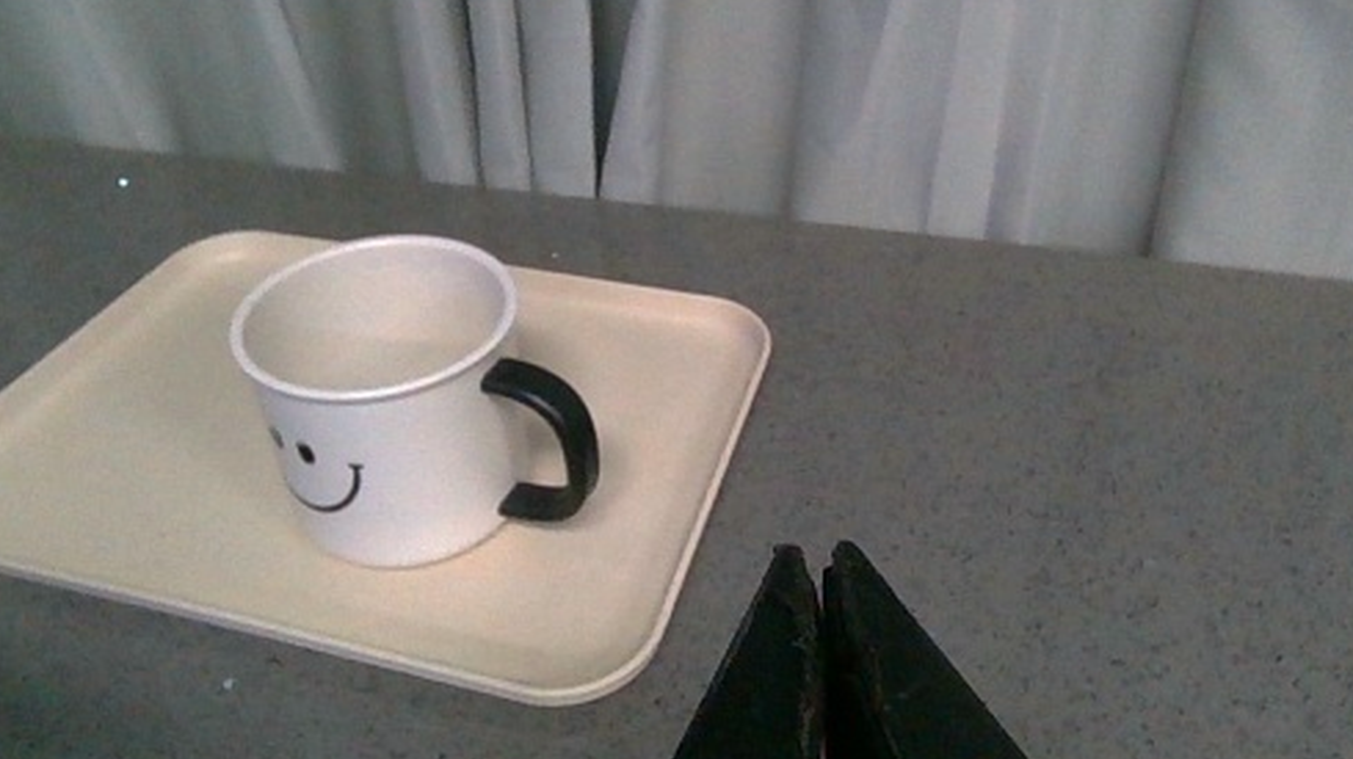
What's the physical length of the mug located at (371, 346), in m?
Somewhere around 0.115 m.
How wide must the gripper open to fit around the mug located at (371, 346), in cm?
Probably around 8.0 cm.
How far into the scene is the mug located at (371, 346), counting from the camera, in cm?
The mug located at (371, 346) sits about 40.4 cm away.
